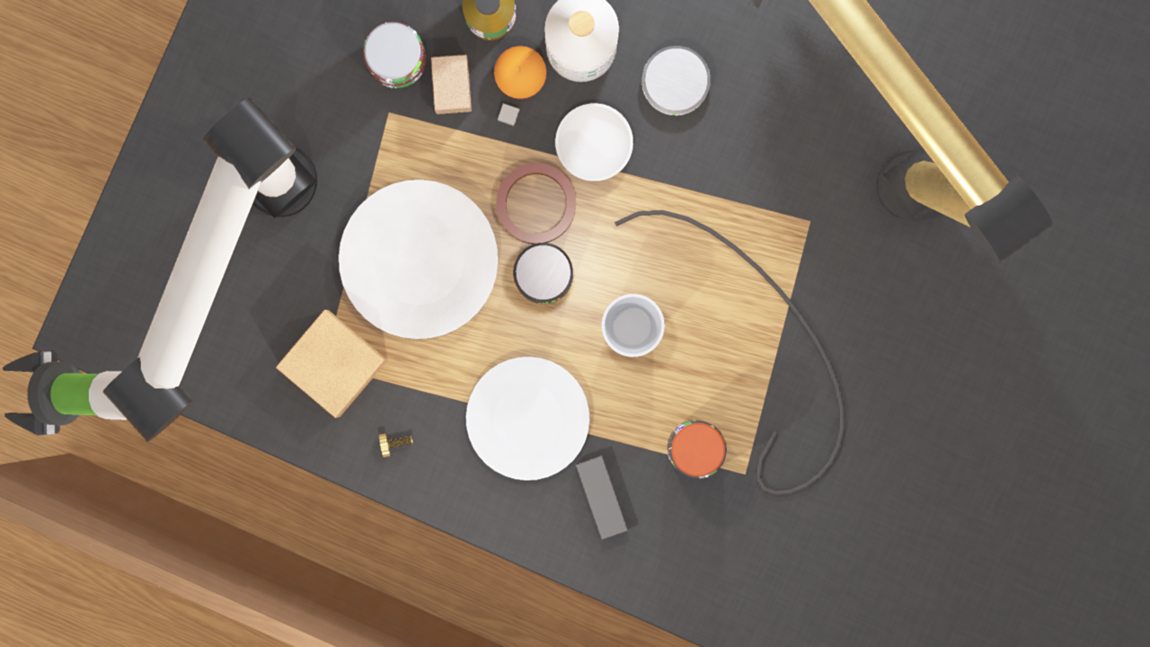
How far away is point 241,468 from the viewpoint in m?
5.494

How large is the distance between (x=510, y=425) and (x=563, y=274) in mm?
225

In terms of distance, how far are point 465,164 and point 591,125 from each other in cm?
16.6

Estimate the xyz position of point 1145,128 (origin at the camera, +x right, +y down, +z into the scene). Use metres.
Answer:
(0.716, -0.246, 4.574)

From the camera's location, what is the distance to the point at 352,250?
4.555 meters

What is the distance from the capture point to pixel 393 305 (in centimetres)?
456.2

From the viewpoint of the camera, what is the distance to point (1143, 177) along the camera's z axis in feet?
15.004

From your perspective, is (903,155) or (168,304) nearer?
(168,304)

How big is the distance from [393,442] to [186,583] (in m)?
0.332

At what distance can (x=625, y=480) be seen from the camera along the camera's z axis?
4.567 metres

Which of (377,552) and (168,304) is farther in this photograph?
(377,552)

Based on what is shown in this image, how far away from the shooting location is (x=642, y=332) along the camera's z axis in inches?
179.75

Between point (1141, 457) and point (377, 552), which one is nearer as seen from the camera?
point (1141, 457)

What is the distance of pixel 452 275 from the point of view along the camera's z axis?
4.566 meters

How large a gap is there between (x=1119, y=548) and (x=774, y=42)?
769 mm

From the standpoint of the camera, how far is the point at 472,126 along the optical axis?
4.573 meters

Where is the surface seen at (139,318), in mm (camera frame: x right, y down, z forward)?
(-547, -6, 4570)
